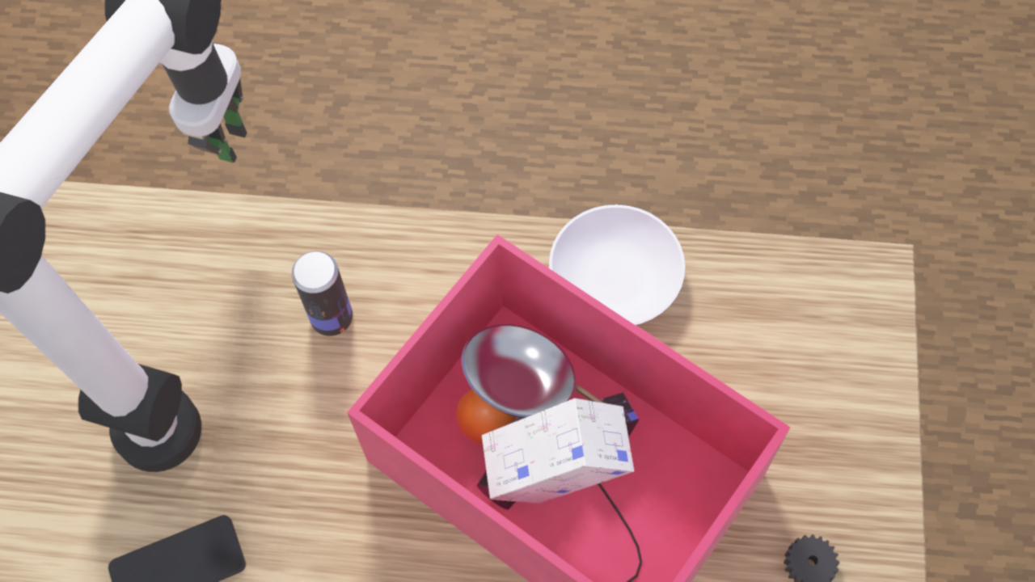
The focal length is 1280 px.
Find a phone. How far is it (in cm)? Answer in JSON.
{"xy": [184, 556], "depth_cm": 144.1}
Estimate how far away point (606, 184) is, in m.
2.556
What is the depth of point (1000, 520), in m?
2.256
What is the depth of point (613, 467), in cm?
126.5
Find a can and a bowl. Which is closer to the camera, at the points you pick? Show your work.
Can: at (323, 293), depth ≈ 144.6 cm
Bowl: at (621, 260), depth ≈ 159.1 cm
Depths: 144.6 < 159.1
Closer: can
